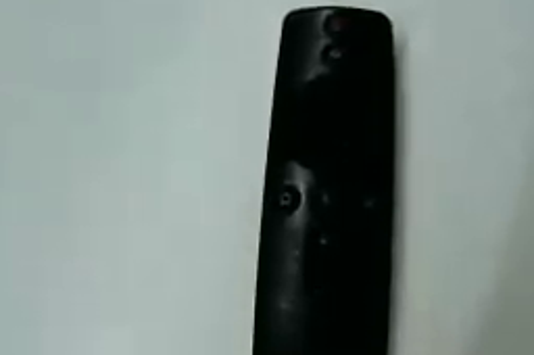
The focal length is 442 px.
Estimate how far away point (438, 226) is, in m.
0.137
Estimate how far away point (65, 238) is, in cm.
14.2
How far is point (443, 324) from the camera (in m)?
0.129
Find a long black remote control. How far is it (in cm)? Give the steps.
Pixel: (326, 247)
Edge pixels: (260, 247), (391, 254)
Size in pixels = √((391 − 260)² + (254 − 247)²) = 131 px
True size ≈ 3.6 cm
Depth = focal length × true size ÷ size in pixels = 442 × 3.6 ÷ 131 = 12.1 cm
